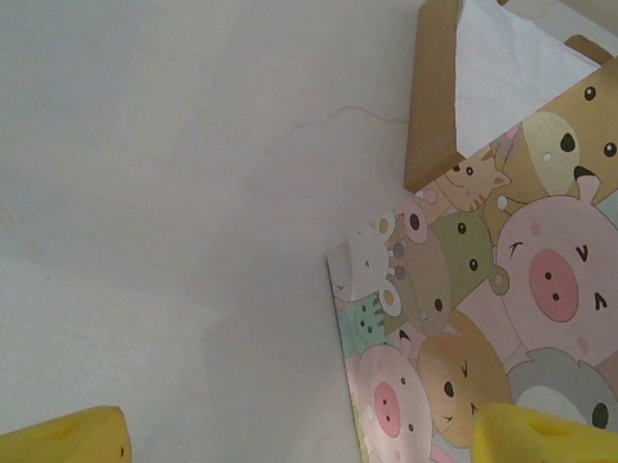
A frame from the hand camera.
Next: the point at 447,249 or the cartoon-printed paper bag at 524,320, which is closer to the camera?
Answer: It's the cartoon-printed paper bag at 524,320.
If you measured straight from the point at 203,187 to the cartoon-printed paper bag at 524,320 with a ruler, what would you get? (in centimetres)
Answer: Looks like 19.8 centimetres.
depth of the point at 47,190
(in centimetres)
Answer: Its depth is about 26.9 centimetres.
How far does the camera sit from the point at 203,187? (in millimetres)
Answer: The point at 203,187 sits about 313 millimetres away.
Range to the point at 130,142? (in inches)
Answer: It's 11.9 inches away.
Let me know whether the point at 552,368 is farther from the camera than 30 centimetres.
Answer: no
